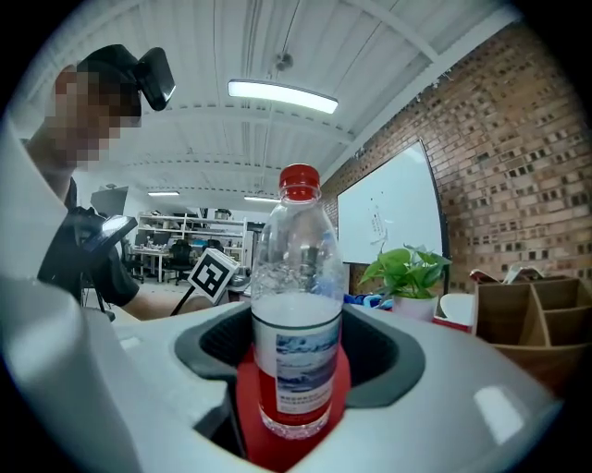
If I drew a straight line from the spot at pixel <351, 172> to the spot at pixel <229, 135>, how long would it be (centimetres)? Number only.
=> 215
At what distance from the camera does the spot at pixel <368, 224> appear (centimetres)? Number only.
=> 125
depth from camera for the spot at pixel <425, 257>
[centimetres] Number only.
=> 21
